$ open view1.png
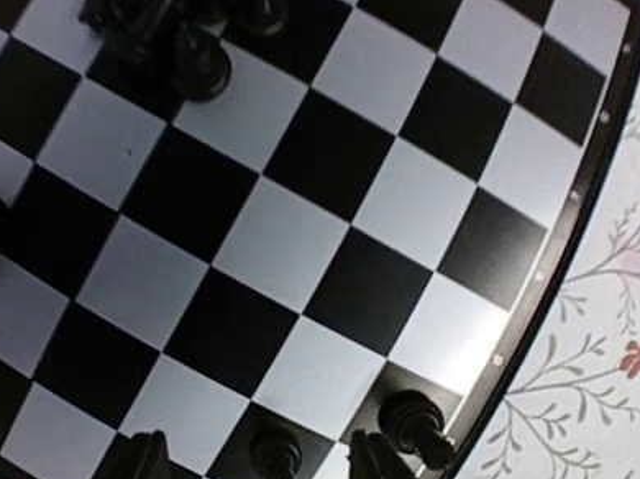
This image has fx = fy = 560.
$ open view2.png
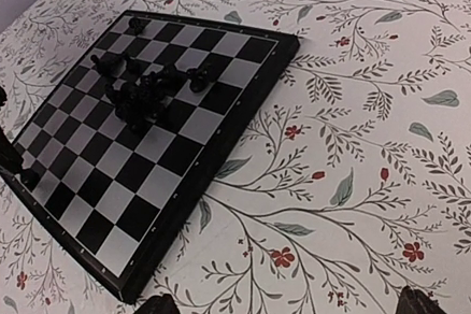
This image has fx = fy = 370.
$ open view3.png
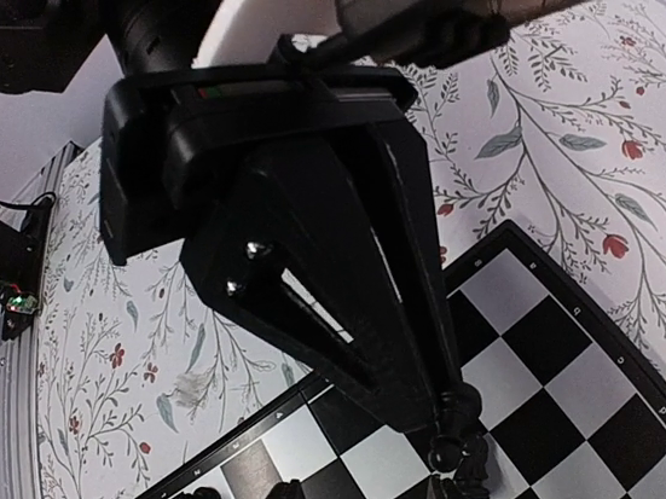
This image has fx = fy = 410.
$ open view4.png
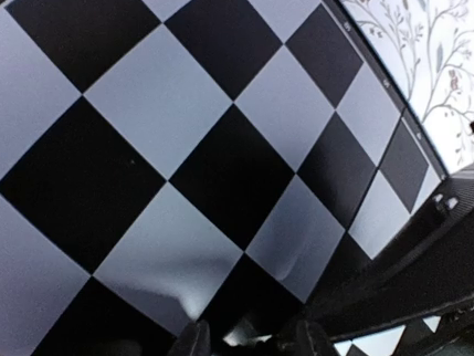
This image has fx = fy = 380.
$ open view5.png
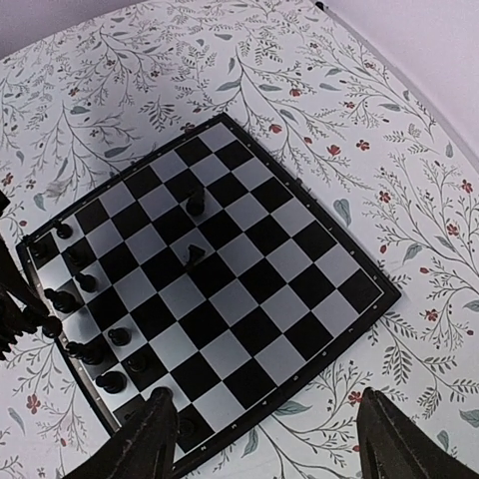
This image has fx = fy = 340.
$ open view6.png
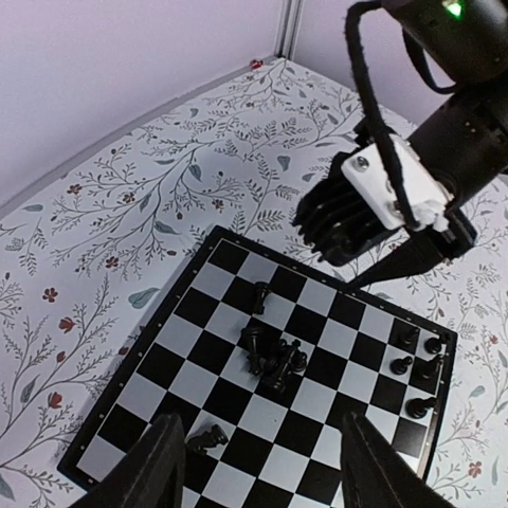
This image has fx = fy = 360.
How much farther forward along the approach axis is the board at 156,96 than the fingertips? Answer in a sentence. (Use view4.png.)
The axial distance from the jaws to the board at 156,96 is 3.2 centimetres.

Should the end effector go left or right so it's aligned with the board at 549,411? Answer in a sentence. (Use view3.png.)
To bring the tool in line with the board at 549,411, nudge it right.

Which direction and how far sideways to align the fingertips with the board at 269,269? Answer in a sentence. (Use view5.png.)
The lateral move that lines the hand up with the board at 269,269 is 0.7 centimetres right.

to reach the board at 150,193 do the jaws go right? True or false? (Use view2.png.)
false

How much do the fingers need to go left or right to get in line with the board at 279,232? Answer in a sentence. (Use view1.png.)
The sideways correction needed to align the end effector with the board at 279,232 is 0.6 centimetres right.

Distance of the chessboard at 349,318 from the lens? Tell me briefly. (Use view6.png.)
The chessboard at 349,318 is at a depth of 33.3 centimetres.

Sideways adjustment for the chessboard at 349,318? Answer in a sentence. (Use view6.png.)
The lateral shift required before the jaws line up with the chessboard at 349,318 is 8.3 centimetres right.

